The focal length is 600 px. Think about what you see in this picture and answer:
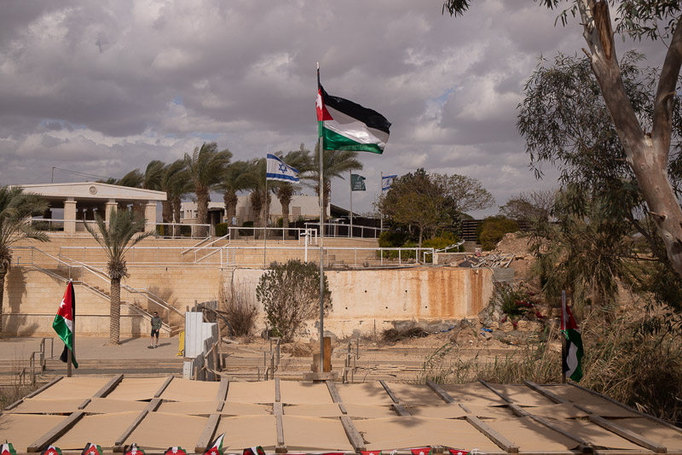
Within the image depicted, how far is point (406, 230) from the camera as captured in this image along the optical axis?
43.4 metres

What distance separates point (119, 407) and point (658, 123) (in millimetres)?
8456

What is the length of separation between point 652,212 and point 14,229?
83.5 ft

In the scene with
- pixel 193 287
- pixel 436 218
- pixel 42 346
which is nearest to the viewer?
pixel 42 346

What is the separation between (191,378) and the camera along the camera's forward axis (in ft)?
39.6

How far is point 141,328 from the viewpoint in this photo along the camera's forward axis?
92.8 feet

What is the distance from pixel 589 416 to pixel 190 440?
509cm

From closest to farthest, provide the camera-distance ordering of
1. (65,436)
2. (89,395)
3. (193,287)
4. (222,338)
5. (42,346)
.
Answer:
(65,436) → (89,395) → (42,346) → (222,338) → (193,287)

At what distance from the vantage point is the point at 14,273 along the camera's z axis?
28.1 meters

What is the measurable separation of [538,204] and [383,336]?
2505 centimetres

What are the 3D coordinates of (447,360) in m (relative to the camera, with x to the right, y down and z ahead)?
(3.70, 4.64, 20.78)

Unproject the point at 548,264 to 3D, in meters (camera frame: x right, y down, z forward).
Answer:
(9.35, 1.65, 26.84)

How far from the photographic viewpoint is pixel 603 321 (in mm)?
14500

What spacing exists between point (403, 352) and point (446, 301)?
459 centimetres

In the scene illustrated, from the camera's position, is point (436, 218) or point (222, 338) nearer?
point (222, 338)

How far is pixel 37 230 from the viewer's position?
27.2m

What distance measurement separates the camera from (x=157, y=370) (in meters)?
18.5

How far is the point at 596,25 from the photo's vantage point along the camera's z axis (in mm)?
8852

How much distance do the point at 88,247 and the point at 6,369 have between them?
13764 millimetres

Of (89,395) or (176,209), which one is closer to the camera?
(89,395)

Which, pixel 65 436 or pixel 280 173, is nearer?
pixel 65 436

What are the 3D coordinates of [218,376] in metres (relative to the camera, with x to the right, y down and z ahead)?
(-3.19, 3.90, 15.55)

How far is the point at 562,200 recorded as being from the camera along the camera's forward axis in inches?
575
